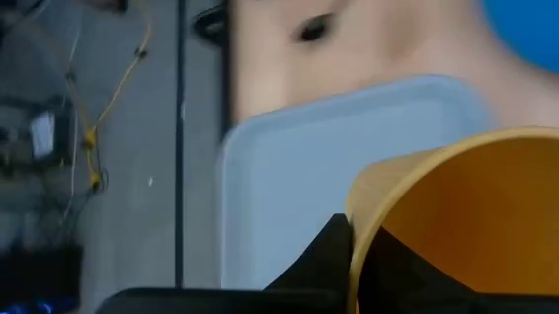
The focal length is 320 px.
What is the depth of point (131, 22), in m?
2.204
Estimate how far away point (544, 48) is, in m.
0.294
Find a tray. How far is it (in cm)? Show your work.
Position in the image: (286, 180)
Endpoints: (221, 228), (438, 75)
Apparent size = √((438 − 221)² + (228 − 75)²) = 266 px
Real size ≈ 34.0 cm
Distance = focal length × real size / apparent size = 320 × 34.0 / 266 = 40.9 cm
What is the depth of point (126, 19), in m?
2.241
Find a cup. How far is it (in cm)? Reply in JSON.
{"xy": [494, 229], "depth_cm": 14.0}
